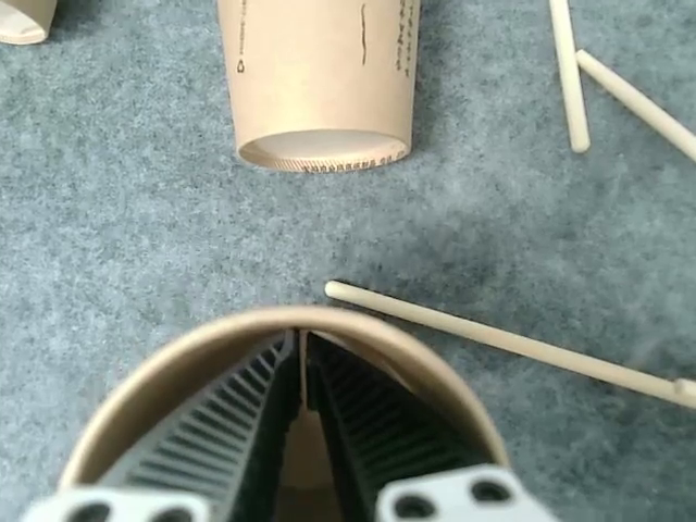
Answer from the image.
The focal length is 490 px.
The single chopstick at pixel x=489, y=336 lies at roughly 6 inches from the camera.
The depth at the spot at pixel x=247, y=183 is 7 inches.
Out of the spot at pixel x=581, y=422 and the spot at pixel x=211, y=89, closest to the camera is the spot at pixel x=581, y=422.
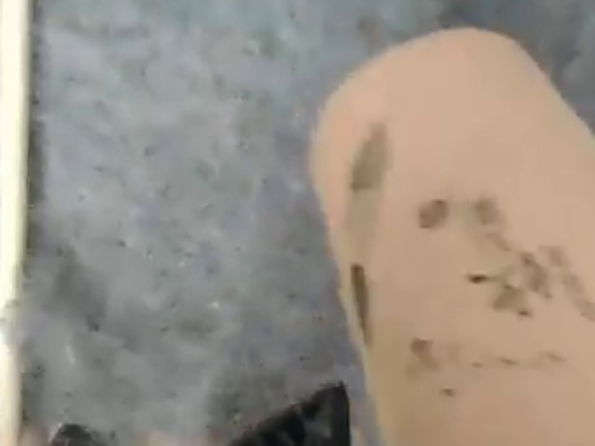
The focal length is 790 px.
The paper cup at pixel x=532, y=291 lies at roughly 4 inches from the camera.
The depth at the spot at pixel x=20, y=259 is 8 inches.
Out of the spot at pixel x=170, y=256 and the spot at pixel x=410, y=60, closest to the camera is the spot at pixel x=410, y=60.
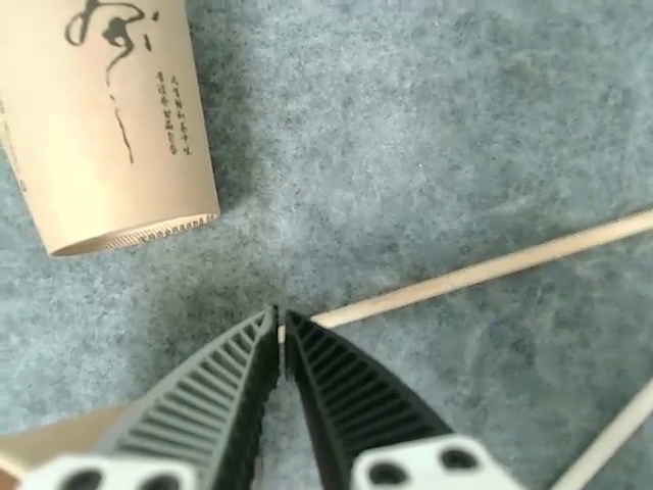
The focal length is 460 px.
The paper cup at pixel x=103, y=123 lies at roughly 4 inches from the camera.
The depth at the spot at pixel x=247, y=20 is 6 inches.
Out of the spot at pixel x=520, y=224 and the spot at pixel x=182, y=154, closest to the camera is the spot at pixel x=182, y=154.
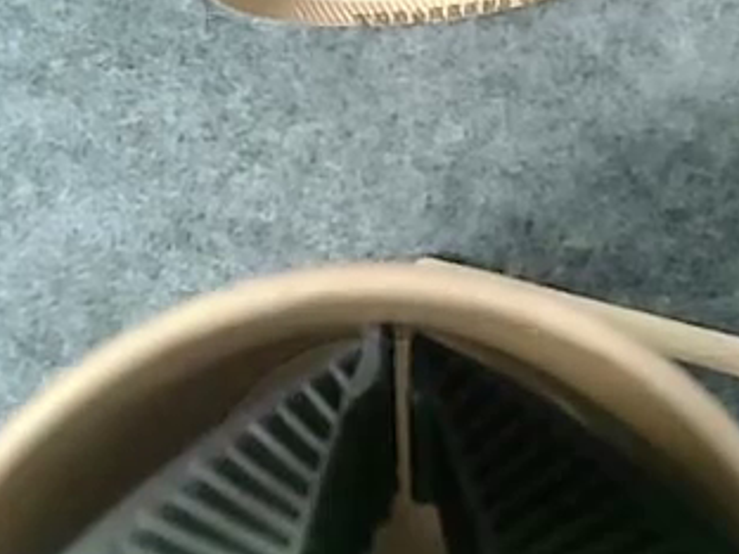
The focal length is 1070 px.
The spot at pixel x=48, y=133 lies at roughly 7 inches from the camera.
The depth at the spot at pixel x=365, y=467 is 4 inches.
Out of the spot at pixel x=458, y=10 and the spot at pixel x=446, y=304, closest to the camera is the spot at pixel x=446, y=304.
